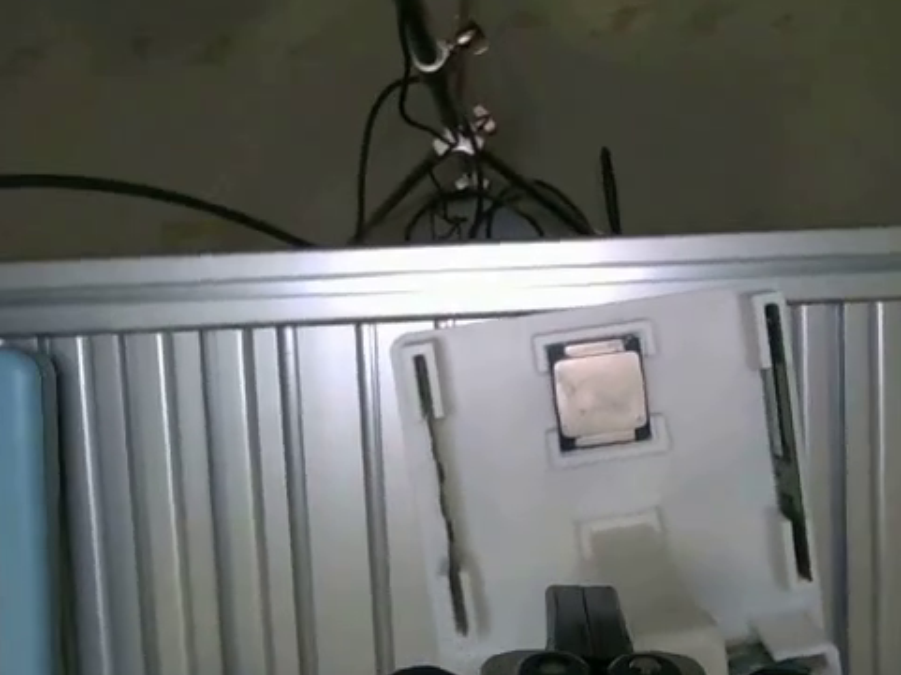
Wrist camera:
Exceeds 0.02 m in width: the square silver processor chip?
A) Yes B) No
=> A
